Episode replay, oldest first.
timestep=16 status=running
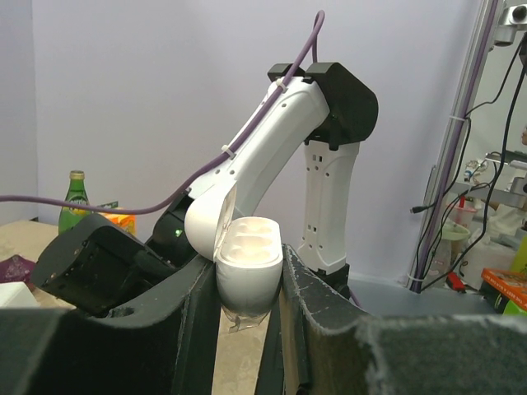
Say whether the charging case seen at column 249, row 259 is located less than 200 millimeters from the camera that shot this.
yes
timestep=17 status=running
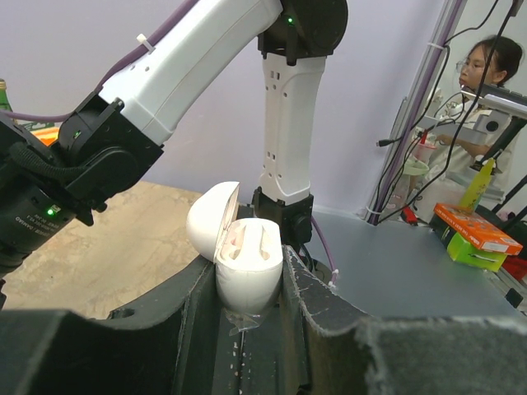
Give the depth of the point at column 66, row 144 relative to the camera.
about 262 millimeters
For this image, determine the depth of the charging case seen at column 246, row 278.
about 106 millimeters
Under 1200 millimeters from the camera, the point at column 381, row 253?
yes
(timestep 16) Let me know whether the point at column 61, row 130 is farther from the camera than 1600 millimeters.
no
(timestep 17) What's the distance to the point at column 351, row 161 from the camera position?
about 772 millimeters
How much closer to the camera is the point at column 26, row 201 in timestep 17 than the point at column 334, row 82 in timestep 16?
101 millimeters
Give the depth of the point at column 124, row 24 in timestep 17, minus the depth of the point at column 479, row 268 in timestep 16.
-155 millimeters
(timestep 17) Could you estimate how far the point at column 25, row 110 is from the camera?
about 733 millimeters
